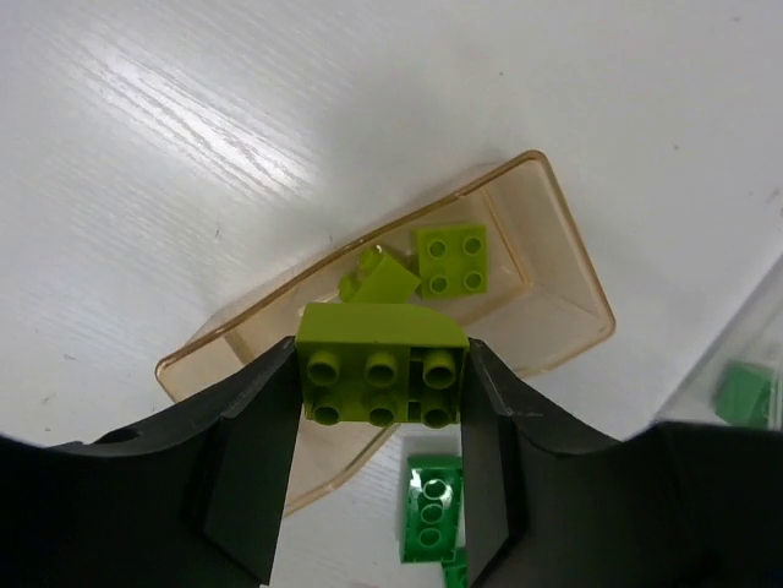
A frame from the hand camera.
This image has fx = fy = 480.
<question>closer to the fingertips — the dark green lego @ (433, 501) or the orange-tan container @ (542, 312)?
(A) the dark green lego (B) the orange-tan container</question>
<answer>B</answer>
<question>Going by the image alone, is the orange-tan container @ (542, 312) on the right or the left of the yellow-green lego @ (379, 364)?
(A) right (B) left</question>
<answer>A</answer>
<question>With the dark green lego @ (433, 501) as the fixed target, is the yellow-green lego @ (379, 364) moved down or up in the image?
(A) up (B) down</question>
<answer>B</answer>
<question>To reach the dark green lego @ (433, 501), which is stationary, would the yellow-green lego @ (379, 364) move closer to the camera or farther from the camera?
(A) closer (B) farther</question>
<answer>B</answer>
